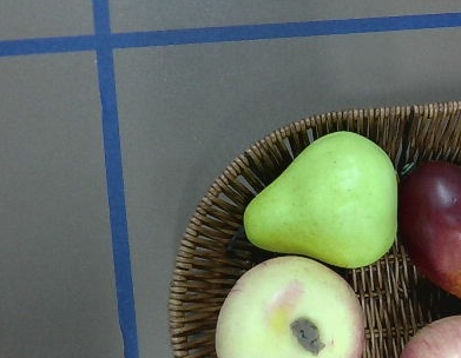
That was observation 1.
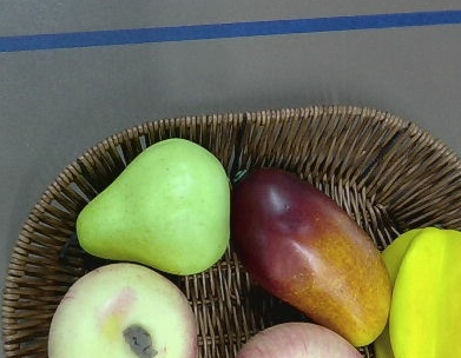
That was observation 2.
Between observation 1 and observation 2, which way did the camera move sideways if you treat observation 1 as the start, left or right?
right
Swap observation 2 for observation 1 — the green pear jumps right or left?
right
